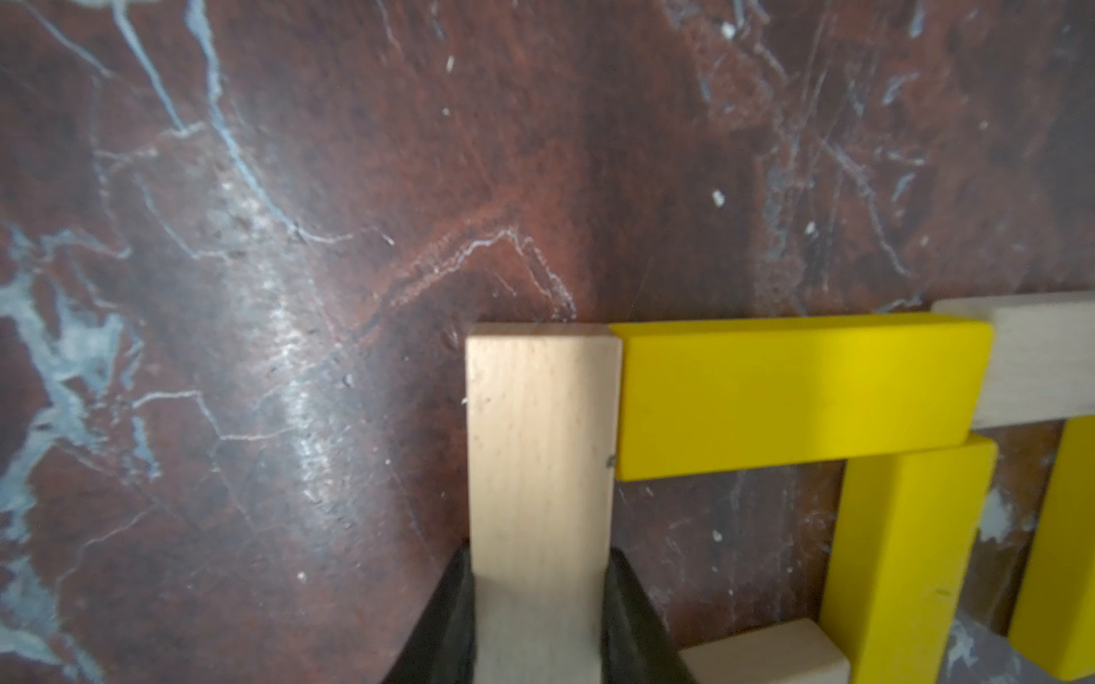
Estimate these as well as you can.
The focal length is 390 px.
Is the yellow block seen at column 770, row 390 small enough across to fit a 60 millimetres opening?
Yes
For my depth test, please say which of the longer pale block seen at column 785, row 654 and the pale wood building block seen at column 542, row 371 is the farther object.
longer pale block
